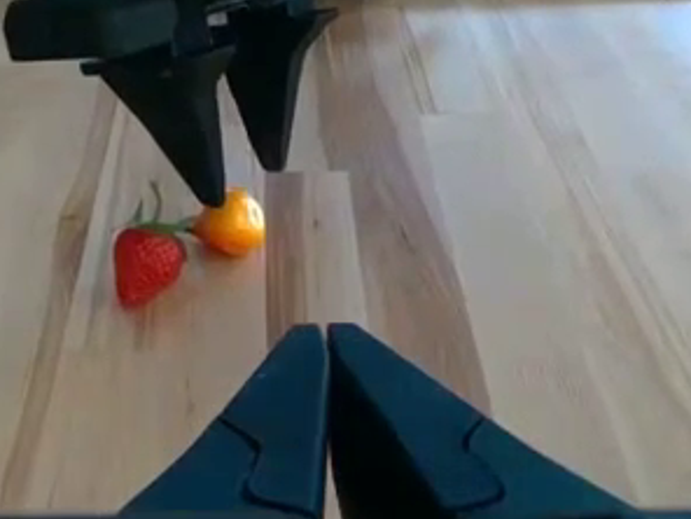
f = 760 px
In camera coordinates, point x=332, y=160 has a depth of 40.8 cm.
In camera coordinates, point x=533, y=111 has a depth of 44.7 cm.
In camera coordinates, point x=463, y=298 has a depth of 34.6 cm.
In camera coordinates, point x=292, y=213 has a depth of 37.8 cm.
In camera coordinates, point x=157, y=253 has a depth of 32.2 cm.
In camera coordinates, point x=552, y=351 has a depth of 32.8 cm.
